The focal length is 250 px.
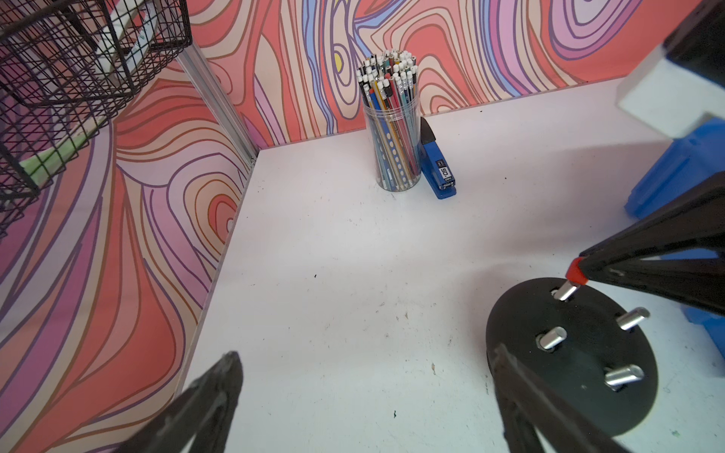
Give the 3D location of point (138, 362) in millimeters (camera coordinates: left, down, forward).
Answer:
(294, 171, 330)

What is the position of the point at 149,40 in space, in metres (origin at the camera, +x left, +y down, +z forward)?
(0.212, -0.168, 0.249)

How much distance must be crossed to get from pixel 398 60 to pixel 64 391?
50.9 cm

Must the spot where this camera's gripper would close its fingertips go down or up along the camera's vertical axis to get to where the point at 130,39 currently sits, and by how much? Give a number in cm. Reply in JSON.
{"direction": "up", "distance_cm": 20.1}

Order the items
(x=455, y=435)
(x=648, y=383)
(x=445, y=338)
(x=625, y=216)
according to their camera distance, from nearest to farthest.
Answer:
(x=648, y=383), (x=455, y=435), (x=445, y=338), (x=625, y=216)

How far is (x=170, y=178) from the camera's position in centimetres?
41.2

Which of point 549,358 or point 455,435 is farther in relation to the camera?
point 455,435

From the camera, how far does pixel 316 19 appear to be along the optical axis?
0.468 meters

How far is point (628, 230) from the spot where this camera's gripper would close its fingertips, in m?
0.190

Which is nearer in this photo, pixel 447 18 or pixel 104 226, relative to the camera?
pixel 104 226

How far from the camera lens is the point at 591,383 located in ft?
0.581

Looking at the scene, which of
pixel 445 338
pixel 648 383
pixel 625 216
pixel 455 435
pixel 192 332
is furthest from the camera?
pixel 192 332

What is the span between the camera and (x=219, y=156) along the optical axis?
54.0 cm

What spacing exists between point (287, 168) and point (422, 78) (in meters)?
0.347

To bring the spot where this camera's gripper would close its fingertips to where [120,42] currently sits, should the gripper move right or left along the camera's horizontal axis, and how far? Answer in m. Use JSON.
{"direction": "left", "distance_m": 0.198}

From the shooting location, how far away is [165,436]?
2.49 inches

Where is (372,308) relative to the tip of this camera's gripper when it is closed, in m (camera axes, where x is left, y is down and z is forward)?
(-0.012, 0.060, 0.252)

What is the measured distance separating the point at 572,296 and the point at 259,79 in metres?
0.612

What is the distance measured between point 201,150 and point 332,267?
340 mm

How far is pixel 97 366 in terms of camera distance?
0.945ft

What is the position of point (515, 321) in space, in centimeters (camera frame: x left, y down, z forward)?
(-13.3, 8.1, 22.3)

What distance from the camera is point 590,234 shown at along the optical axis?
0.348m

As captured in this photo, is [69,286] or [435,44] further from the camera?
[435,44]

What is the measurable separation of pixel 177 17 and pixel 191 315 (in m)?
0.386

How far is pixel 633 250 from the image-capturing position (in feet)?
0.517

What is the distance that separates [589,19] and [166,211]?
2.693 feet

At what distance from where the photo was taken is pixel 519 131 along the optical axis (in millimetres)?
490
